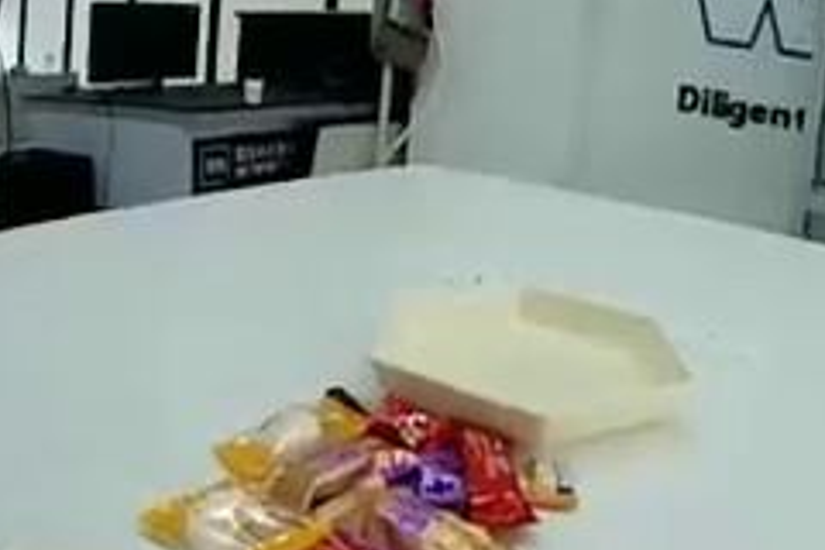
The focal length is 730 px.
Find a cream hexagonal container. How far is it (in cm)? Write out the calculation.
Position in the image: (531, 362)
Endpoints: (375, 339), (685, 401)
Size in pixels = √((685 − 375)² + (401 − 339)²) = 316 px
True size ≈ 19.1 cm
Distance = focal length × true size ÷ size in pixels = 730 × 19.1 ÷ 316 = 44.1 cm
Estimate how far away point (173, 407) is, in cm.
39.5
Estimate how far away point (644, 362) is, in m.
0.486
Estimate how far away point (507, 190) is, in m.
1.203
